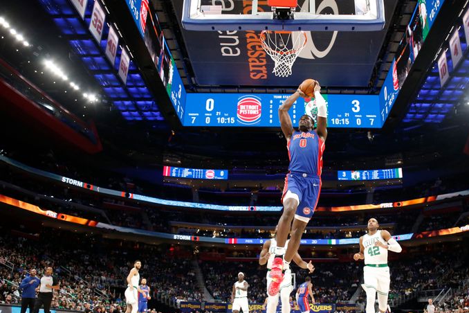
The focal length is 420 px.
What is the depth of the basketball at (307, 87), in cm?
541.8
